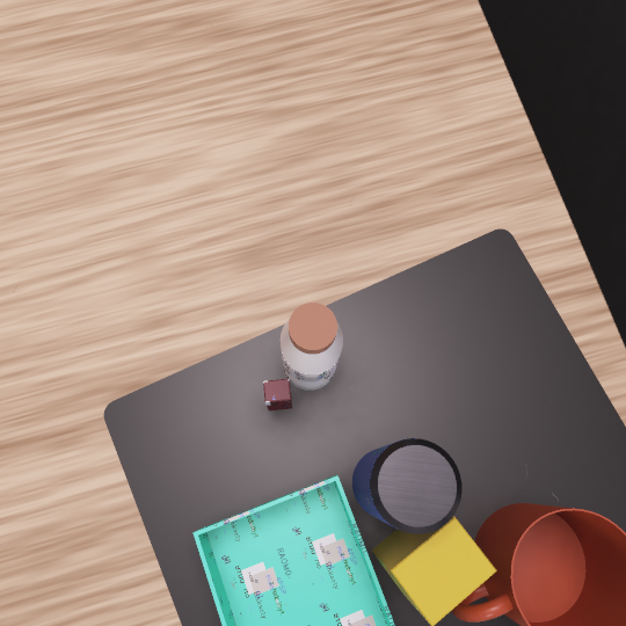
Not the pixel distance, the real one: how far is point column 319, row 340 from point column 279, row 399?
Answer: About 82 mm.
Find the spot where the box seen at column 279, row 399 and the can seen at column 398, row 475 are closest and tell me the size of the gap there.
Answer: About 66 mm.
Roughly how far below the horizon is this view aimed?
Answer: About 75 degrees.
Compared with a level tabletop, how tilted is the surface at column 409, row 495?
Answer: About 0 degrees.
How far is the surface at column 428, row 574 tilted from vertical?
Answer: About 90 degrees.
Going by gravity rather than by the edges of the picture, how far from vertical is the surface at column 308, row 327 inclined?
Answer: About 90 degrees.
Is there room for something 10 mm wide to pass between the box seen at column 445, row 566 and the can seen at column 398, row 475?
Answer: Nope.
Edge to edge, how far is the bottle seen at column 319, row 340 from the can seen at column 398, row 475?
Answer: About 63 mm.
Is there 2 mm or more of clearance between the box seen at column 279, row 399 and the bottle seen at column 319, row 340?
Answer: Yep.
